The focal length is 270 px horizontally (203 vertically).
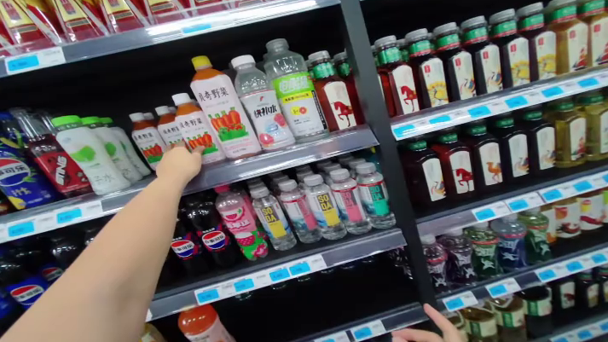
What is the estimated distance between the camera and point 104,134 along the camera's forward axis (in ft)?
1.662

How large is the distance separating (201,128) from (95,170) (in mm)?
212

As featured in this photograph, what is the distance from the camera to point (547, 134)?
2.218 ft

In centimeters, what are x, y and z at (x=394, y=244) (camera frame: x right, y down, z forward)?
(19.0, 20.7, 59.2)

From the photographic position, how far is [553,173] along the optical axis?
722 mm

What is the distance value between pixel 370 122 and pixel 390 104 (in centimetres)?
10.7

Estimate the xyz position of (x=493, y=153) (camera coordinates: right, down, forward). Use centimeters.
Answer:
(43.1, -5.2, 65.2)

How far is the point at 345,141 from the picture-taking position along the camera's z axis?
549mm

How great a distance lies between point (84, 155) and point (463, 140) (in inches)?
30.40

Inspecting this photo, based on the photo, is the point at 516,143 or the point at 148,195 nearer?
the point at 148,195

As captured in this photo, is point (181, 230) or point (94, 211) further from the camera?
point (181, 230)

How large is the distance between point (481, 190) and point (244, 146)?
1.971 ft

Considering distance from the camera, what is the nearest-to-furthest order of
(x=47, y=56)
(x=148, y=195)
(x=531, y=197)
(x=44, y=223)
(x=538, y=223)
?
1. (x=148, y=195)
2. (x=47, y=56)
3. (x=44, y=223)
4. (x=531, y=197)
5. (x=538, y=223)

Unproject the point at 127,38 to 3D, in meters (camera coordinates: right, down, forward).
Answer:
(-0.258, -0.254, 0.378)

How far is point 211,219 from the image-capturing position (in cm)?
56.0

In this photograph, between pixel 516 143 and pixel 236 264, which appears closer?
pixel 236 264

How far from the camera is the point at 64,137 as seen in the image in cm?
43.1

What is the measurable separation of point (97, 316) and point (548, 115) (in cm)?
99.1

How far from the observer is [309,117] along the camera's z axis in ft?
1.668

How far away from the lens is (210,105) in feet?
1.529

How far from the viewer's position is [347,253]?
1.903ft

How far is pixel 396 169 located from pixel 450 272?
0.449 meters

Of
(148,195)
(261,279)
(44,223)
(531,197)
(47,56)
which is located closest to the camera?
(148,195)
